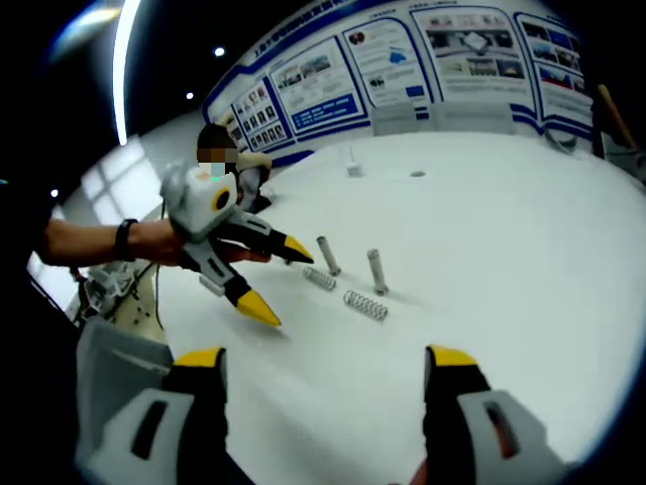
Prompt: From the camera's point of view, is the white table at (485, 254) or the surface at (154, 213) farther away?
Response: The surface at (154, 213).

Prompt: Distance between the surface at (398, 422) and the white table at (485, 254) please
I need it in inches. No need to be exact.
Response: ~8 inches.

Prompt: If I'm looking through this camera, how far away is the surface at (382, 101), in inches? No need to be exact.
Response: ~68 inches.

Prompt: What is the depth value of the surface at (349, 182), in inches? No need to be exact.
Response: ~21 inches.

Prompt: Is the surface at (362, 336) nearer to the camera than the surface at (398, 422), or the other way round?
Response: The surface at (398, 422).

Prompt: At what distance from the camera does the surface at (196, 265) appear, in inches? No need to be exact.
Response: ~8 inches.

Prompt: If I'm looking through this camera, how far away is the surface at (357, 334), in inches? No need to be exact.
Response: ~8 inches.

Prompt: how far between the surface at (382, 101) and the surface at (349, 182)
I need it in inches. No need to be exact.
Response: ~74 inches.

